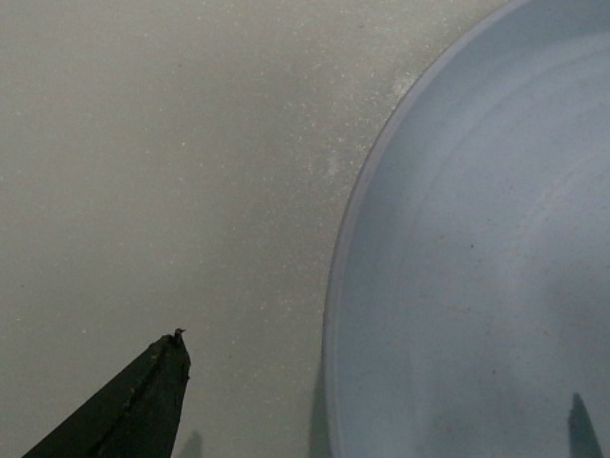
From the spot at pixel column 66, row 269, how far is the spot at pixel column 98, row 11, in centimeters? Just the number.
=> 8.5
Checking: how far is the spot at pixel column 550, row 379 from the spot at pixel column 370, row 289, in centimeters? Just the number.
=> 4.6
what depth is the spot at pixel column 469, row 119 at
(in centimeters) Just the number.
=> 13.2
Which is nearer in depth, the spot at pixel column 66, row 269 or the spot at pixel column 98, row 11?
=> spot at pixel column 66, row 269
